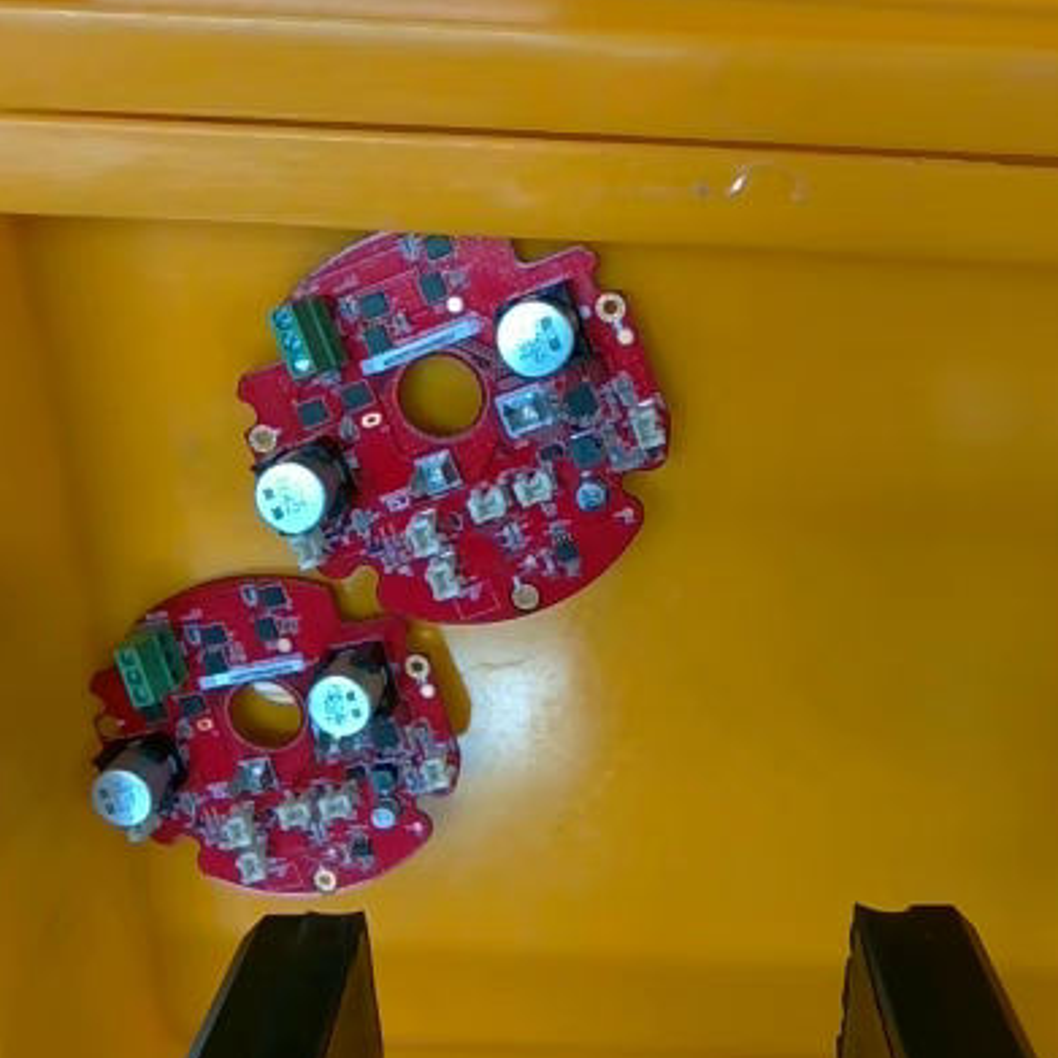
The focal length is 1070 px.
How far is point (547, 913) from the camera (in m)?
0.306
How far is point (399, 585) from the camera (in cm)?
24.5
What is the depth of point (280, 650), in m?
0.266
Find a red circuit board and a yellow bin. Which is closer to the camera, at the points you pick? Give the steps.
Red circuit board: at (307, 813), depth ≈ 27.4 cm
Yellow bin: at (929, 85), depth ≈ 15.5 cm
Depths: 15.5 < 27.4
Answer: yellow bin
